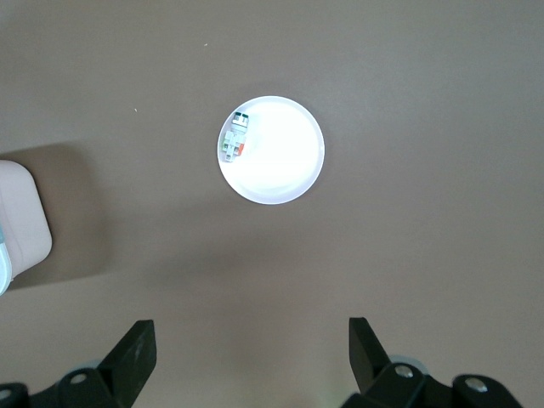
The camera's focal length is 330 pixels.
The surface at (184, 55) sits 561 millimeters from the camera.
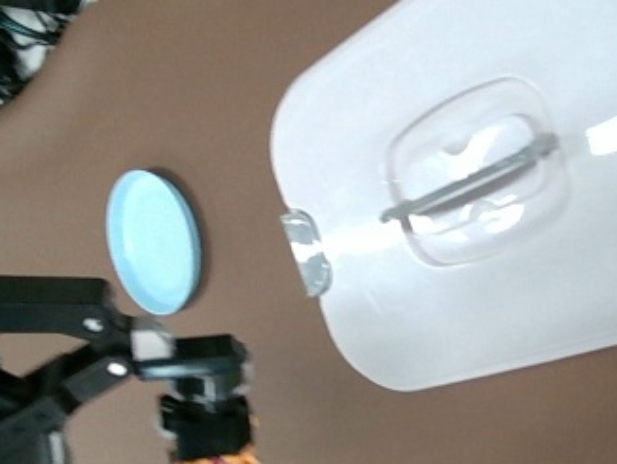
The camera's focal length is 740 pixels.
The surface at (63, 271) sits 1150 millimeters from the camera.
